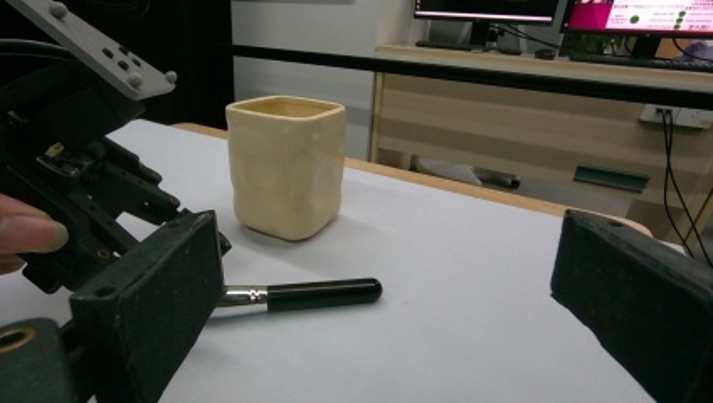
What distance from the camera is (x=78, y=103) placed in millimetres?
158

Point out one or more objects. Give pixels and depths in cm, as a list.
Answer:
- cup [288, 163]: 28.1 cm
- wooden desk [523, 126]: 132.8 cm
- brush handle [325, 294]: 24.4 cm

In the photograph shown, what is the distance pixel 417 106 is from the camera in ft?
4.823

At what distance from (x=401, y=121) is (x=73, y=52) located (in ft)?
4.694

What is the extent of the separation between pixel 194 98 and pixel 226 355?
1.584 m

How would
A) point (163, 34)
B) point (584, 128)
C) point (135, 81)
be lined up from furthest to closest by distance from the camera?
point (163, 34), point (584, 128), point (135, 81)

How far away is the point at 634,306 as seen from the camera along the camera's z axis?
2.85 inches

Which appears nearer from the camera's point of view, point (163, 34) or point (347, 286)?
point (347, 286)

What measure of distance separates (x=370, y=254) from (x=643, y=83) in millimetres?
1072

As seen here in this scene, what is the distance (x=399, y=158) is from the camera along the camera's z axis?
1.922 m

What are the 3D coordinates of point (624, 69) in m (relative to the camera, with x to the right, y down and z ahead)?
(0.767, -0.375, 1.034)

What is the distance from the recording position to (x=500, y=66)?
4.091 ft

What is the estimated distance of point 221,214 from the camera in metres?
0.360

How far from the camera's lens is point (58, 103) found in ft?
0.507

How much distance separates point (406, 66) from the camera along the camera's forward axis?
1.140m

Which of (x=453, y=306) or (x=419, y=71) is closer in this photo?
(x=453, y=306)

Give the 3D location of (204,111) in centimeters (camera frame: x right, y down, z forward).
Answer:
(-68.2, -40.2, 163.8)

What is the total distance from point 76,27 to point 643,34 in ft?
5.766
